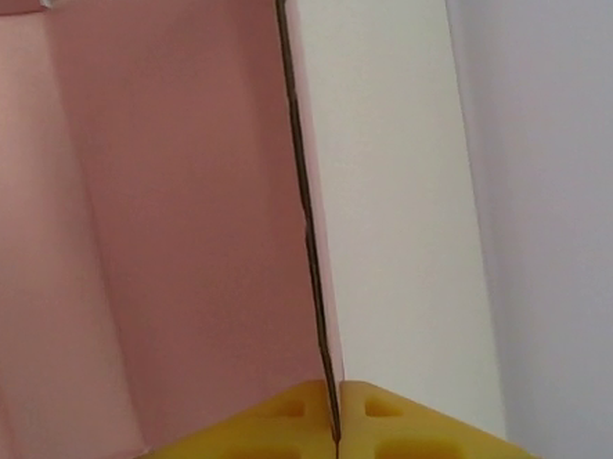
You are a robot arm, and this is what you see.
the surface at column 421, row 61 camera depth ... 41.5 cm.
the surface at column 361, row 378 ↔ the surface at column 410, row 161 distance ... 16.2 cm.
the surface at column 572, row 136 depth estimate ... 46.3 cm.
